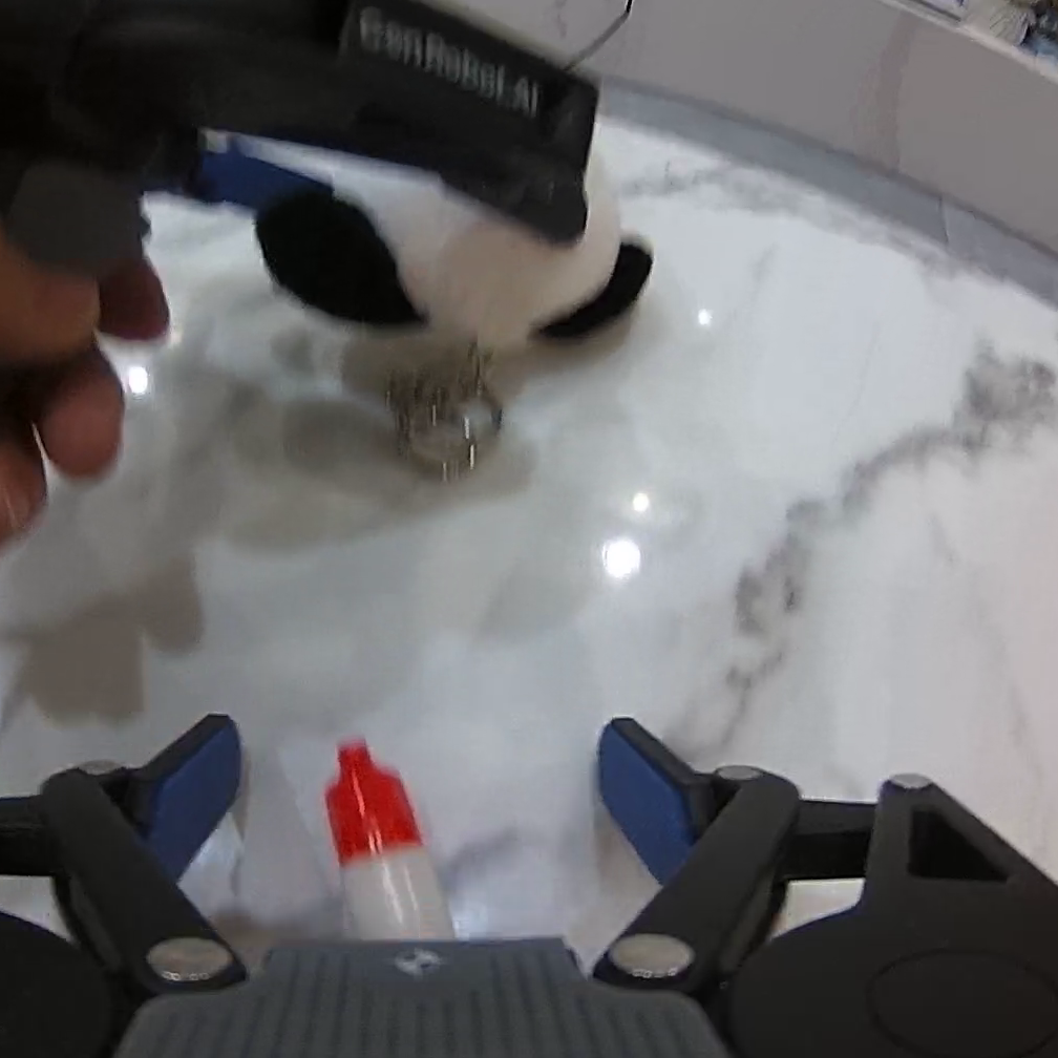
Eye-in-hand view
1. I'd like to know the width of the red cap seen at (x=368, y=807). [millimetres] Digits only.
16
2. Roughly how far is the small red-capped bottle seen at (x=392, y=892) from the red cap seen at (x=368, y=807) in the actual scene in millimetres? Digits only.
18
